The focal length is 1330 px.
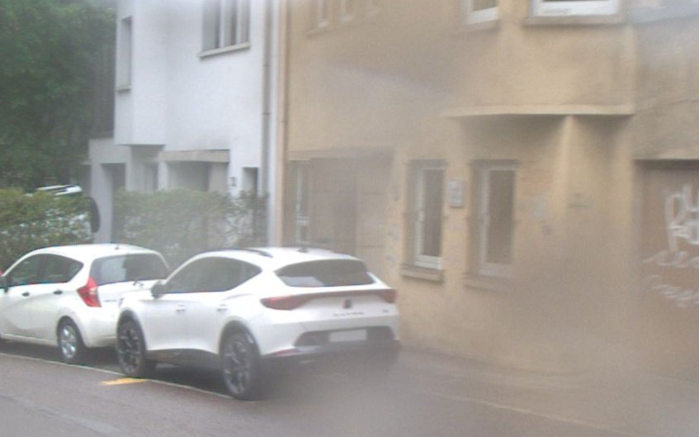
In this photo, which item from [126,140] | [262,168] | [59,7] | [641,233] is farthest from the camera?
[59,7]

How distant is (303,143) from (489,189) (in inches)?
215

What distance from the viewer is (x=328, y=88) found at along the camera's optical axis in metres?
20.5

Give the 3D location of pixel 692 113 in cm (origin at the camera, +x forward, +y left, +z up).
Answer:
(1380, -347, 101)

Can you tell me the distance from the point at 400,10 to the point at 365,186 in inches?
91.8

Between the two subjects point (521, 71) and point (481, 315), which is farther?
point (481, 315)

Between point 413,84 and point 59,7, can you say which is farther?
point 59,7

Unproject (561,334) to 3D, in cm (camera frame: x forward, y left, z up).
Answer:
(1495, -235, -123)

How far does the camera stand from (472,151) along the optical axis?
1671cm

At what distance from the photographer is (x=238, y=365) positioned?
46.4 feet

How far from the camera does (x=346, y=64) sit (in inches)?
786

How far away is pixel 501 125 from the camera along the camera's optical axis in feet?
52.7

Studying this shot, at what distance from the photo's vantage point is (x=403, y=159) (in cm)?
1829

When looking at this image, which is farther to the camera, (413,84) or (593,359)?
(413,84)

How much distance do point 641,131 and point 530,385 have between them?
2890 mm

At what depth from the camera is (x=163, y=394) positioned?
564 inches

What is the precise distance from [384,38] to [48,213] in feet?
27.8

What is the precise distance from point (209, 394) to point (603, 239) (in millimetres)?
4656

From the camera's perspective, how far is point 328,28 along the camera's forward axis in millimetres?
20413

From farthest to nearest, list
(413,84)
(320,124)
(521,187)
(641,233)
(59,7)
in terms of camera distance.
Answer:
(59,7) → (320,124) → (413,84) → (521,187) → (641,233)

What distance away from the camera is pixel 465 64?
15.9 metres

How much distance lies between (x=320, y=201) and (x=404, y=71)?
2.69 metres

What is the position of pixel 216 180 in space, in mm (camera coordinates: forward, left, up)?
(23977, 2391, 647)
